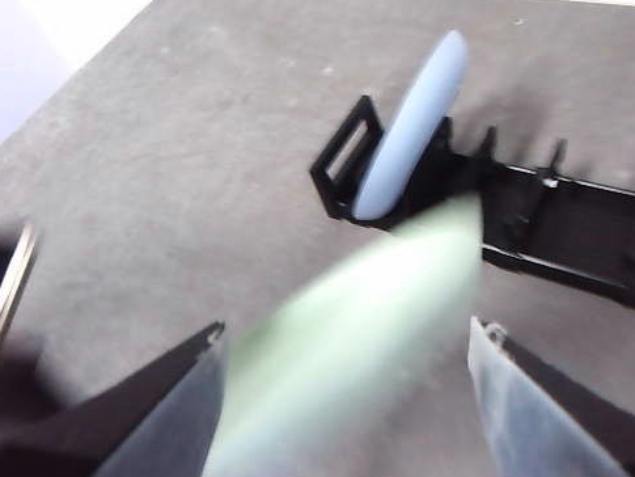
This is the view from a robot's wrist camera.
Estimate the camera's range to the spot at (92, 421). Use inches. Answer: 3.5 inches
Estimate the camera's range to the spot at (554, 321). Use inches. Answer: 20.0 inches
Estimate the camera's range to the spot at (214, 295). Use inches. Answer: 24.8 inches
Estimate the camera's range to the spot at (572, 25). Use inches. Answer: 28.0 inches
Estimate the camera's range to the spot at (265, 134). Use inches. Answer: 29.6 inches
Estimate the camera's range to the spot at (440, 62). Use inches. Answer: 18.6 inches
